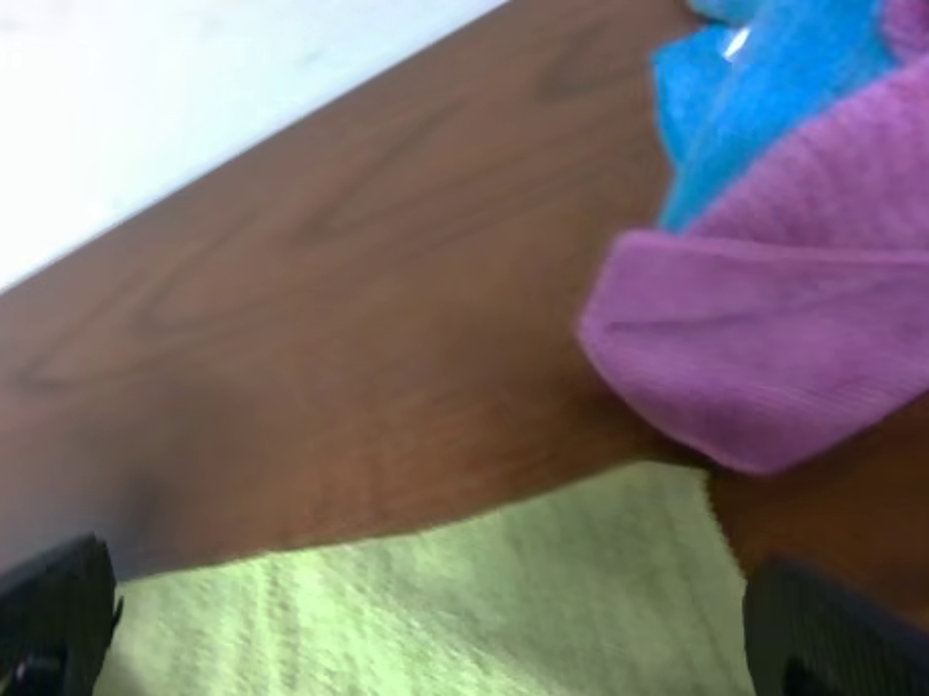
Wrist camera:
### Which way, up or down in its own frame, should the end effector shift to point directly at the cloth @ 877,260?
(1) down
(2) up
2

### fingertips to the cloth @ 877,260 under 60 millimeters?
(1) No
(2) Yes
1

